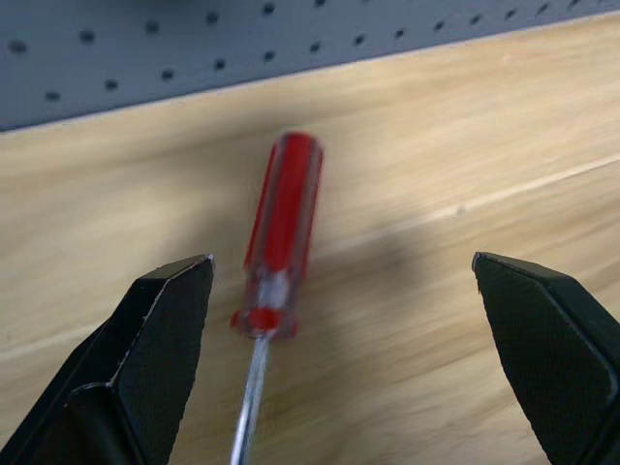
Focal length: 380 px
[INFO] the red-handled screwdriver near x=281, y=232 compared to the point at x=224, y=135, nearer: The red-handled screwdriver near x=281, y=232
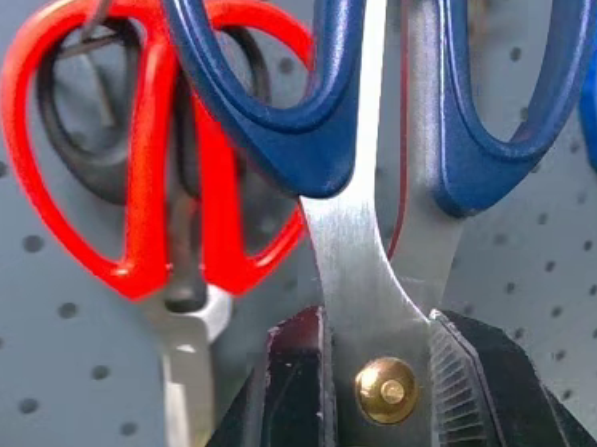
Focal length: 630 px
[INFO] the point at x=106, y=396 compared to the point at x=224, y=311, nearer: The point at x=224, y=311
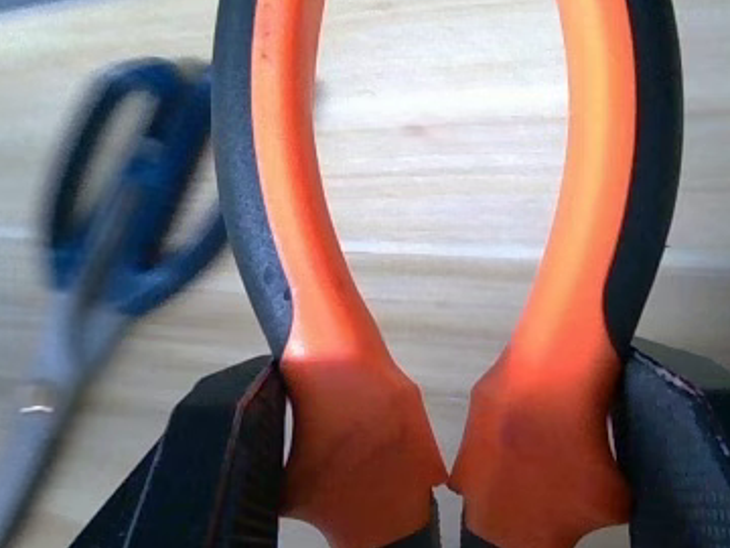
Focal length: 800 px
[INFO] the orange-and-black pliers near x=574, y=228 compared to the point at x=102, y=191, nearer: The orange-and-black pliers near x=574, y=228
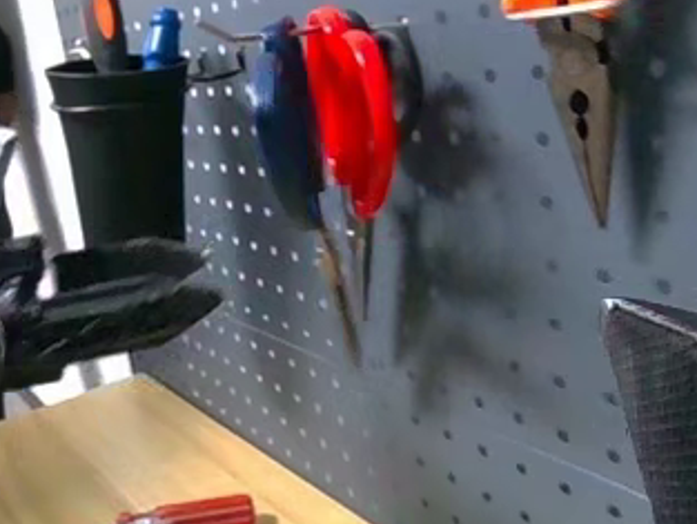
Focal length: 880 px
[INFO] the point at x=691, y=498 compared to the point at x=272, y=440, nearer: The point at x=691, y=498
